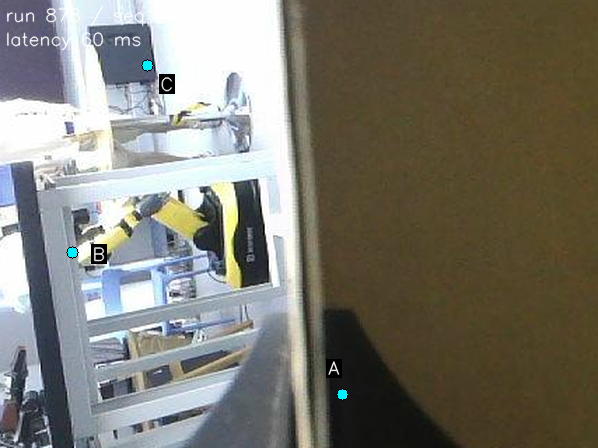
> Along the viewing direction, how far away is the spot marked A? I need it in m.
0.09 meters
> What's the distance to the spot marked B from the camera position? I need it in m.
1.55 meters
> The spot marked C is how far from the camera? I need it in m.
5.07 meters
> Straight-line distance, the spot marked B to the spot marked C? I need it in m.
3.78 meters
